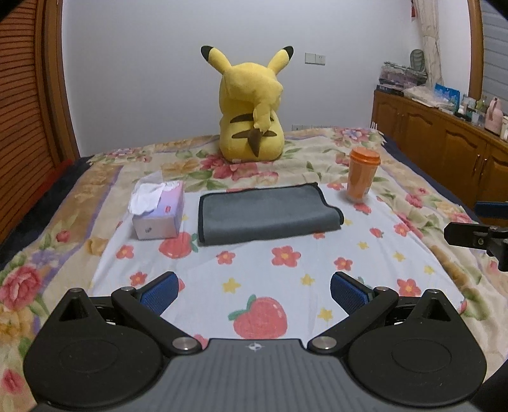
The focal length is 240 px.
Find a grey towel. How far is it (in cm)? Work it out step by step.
Pixel: (247, 215)
Edge pixels: (198, 221), (332, 206)
Span in the image = sqrt((332 - 198)^2 + (221 - 206)^2) = 135 px
Physical span: about 29.5 cm
Depth = focal length * physical span / span in the image = 240 * 29.5 / 135 = 52.4 cm
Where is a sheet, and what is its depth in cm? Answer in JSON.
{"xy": [62, 259], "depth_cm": 38.1}
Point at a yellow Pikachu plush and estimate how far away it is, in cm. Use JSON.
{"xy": [249, 90], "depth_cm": 65.9}
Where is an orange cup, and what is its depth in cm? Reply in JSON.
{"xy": [364, 162], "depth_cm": 50.3}
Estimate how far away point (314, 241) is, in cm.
45.6
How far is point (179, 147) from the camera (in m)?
0.953
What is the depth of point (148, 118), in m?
1.525
